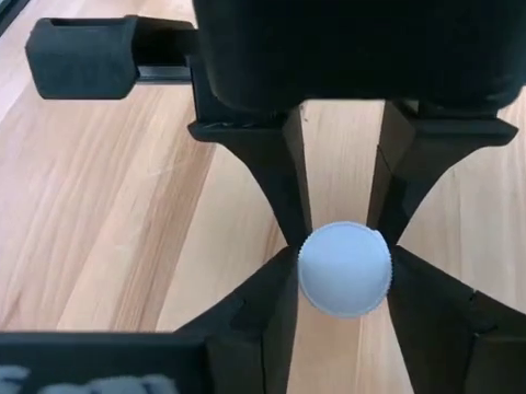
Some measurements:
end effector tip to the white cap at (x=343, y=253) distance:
1.4 cm.
